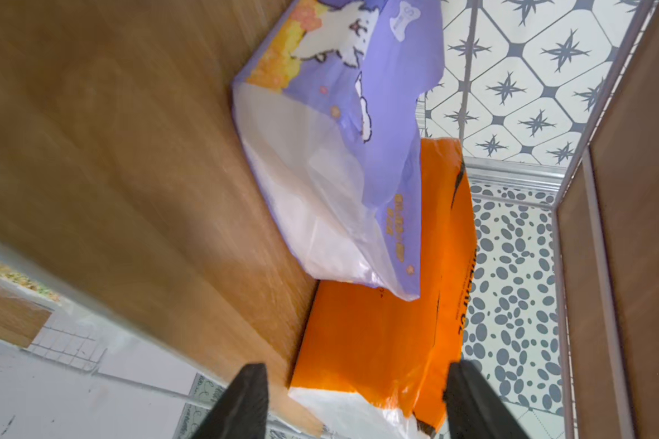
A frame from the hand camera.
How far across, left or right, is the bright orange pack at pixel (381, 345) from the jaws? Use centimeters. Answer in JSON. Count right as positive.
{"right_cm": 1.1}
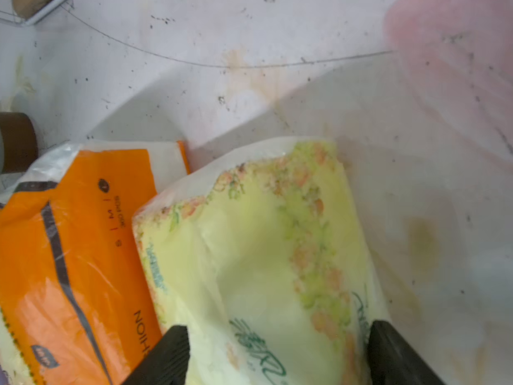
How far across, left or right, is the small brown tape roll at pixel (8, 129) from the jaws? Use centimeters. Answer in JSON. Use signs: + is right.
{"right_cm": -25.1}
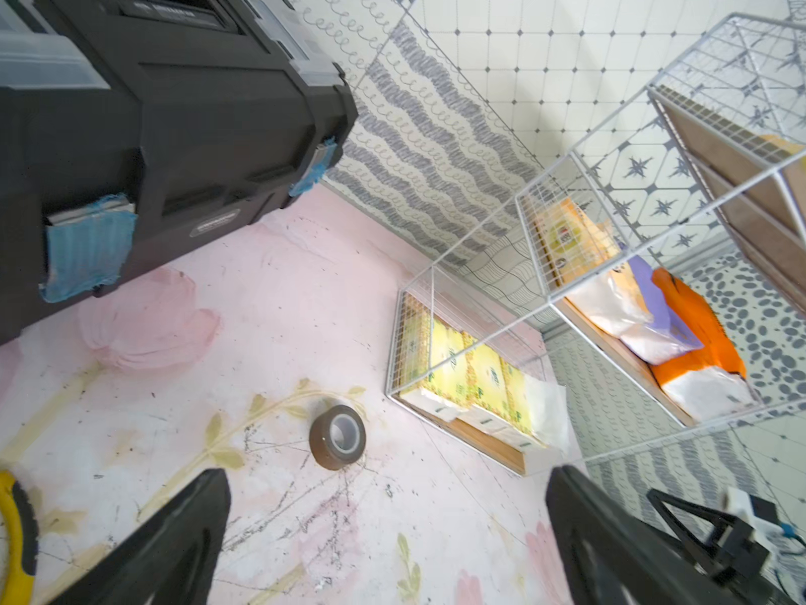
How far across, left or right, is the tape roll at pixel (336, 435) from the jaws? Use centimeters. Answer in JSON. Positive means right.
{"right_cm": -5.5}
